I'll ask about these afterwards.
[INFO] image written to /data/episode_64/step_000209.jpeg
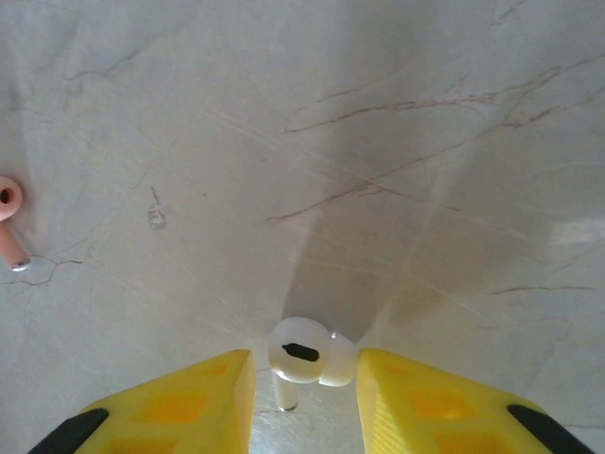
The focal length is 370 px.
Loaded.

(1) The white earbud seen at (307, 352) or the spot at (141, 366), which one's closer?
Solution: The white earbud seen at (307, 352).
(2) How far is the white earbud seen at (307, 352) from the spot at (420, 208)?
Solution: Approx. 0.042 m.
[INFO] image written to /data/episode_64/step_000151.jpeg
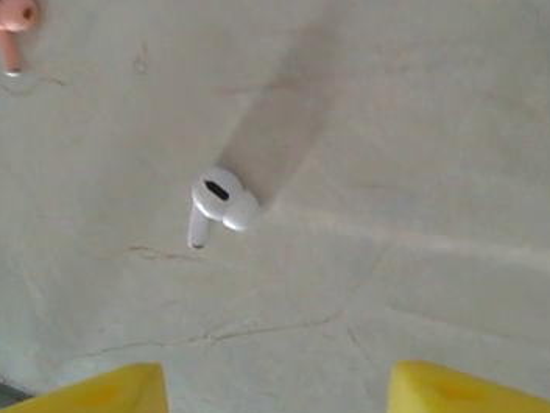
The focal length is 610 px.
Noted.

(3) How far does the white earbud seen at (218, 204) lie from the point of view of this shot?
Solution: Approx. 0.194 m.
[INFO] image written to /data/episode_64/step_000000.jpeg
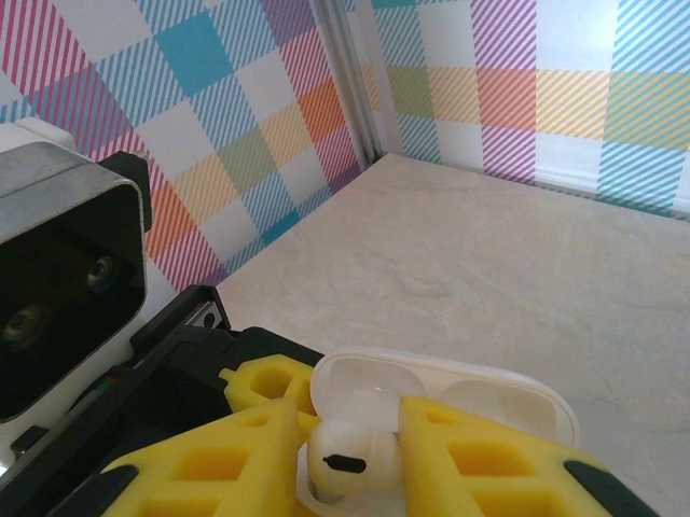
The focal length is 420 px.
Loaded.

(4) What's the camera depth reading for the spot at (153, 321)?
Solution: Approx. 0.137 m.
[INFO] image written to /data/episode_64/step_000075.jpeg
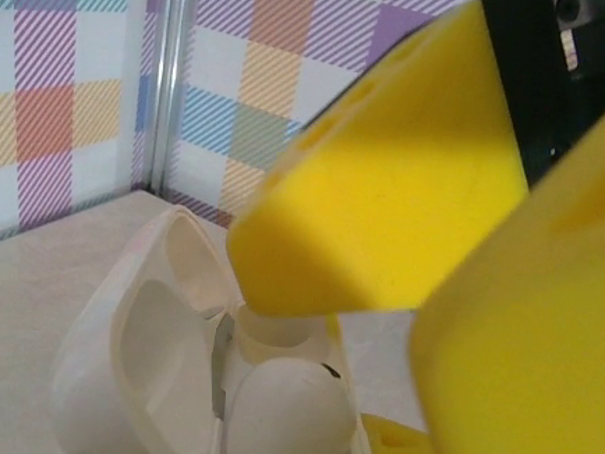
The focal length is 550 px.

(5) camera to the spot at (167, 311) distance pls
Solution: Approx. 0.073 m.
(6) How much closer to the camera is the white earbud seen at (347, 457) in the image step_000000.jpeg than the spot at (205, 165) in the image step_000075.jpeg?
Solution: 0.782 m.
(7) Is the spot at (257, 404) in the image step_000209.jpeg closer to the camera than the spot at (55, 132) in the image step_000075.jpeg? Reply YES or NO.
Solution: YES.
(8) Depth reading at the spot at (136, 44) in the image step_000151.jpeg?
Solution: Approx. 0.199 m.
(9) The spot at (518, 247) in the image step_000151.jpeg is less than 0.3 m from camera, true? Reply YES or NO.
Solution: YES.
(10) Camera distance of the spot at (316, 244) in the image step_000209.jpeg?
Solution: Approx. 0.087 m.
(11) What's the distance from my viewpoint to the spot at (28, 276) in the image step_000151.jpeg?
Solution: Approx. 0.267 m.
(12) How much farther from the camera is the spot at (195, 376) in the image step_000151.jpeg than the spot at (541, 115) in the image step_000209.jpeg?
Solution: 0.176 m.
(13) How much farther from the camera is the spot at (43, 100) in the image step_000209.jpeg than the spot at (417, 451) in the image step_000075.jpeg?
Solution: 0.026 m.
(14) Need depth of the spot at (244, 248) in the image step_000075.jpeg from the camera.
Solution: Approx. 0.080 m.
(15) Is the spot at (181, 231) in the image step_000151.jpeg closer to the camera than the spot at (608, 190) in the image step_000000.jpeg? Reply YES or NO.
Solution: YES.
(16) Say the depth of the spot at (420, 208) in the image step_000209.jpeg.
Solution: Approx. 0.076 m.
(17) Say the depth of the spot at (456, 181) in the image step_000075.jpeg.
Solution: Approx. 0.092 m.
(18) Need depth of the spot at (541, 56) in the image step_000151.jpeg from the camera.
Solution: Approx. 0.146 m.
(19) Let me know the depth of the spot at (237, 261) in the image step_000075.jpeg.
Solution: Approx. 0.079 m.
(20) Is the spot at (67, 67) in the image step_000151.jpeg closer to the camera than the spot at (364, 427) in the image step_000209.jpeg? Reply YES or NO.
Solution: NO.
